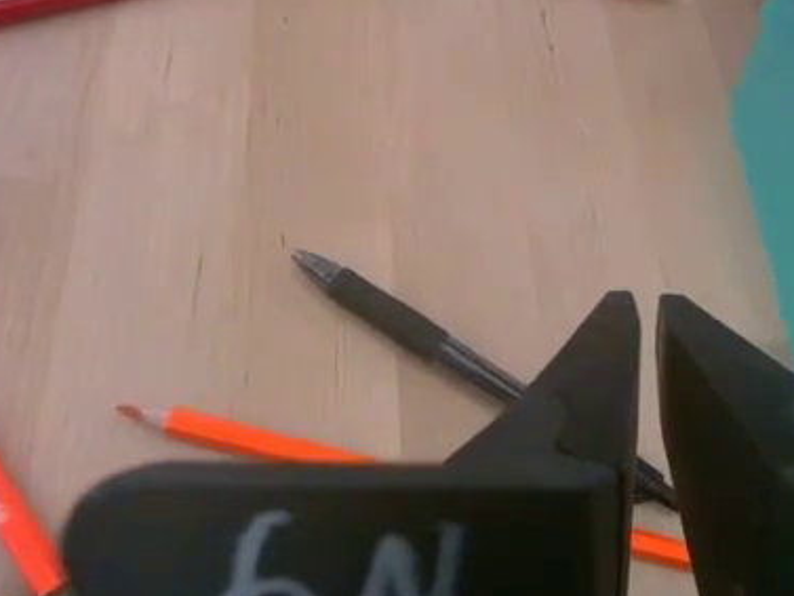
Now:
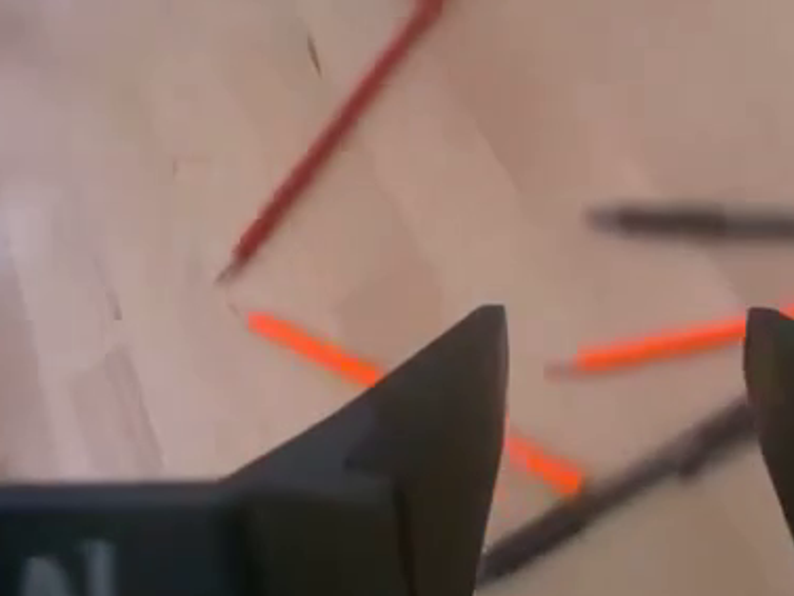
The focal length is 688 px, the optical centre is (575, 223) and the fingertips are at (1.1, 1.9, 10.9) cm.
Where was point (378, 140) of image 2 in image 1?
[127, 34]
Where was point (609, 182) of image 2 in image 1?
[354, 227]
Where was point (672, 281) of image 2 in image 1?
[341, 380]
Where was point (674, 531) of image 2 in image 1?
out of view
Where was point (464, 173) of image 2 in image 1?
[198, 128]
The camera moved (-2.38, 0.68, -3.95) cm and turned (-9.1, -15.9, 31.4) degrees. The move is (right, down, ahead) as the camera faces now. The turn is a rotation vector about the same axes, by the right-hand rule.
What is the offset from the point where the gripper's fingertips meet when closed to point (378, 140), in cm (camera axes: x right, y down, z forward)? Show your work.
In image 1: (127, 34)
Lens distortion: small
Corrected for the turn = (127, 34) rotated by (9.1, 15.9, -31.4) degrees = (293, 141)
Shift in x = 293 - 378 = -85 px
Pixels from centre = 293 - 575 = -282 px
Depth = (focal length * move right - pixels from centre * move ahead) / shift = (688 * (-2.38) - (-282) * (-3.95)) / (-85) = (-1637.44 - 1113.9) / (-85) = -2751.34 / (-85) = 32.4 cm
Right of the camera ≈ -9.4 cm
Down from the camera ≈ -4.0 cm
From the fingertips = (right, down, depth) - fingertips = (-9.4, -4.0, 32.4) - (1.1, 1.9, 10.9) = (-10.5, -5.9, 21.5) cm
Would the fingertips close on that exact spot? no
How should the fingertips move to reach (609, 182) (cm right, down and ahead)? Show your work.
In image 1: (354, 227)
Lens distortion: small
Corrected for the turn = (354, 227) rotated by (9.1, 15.9, -31.4) degrees = (547, 184)
Shift in x = 547 - 609 = -62 px
Pixels from centre = 547 - 575 = -28 px
Depth = (focal length * move right - pixels from centre * move ahead) / shift = (688 * (-2.38) - (-28) * (-3.95)) / (-62) = (-1637.44 - 110.6) / (-62) = -1748.04 / (-62) = 28.2 cm
Right of the camera = (x - centre x) * depth / focal length = (609 - 575) * 28.2 / 688 = 1.4 cm
Down from the camera = (y - centre y) * depth / focal length = (182 - 223) * 28.2 / 688 = -1.7 cm
From the fingertips = (right, down, depth) - fingertips = (1.4, -1.7, 28.2) - (1.1, 1.9, 10.9) = (0.3, -3.6, 17.3) cm
Would the fingertips close on that exact spot? no
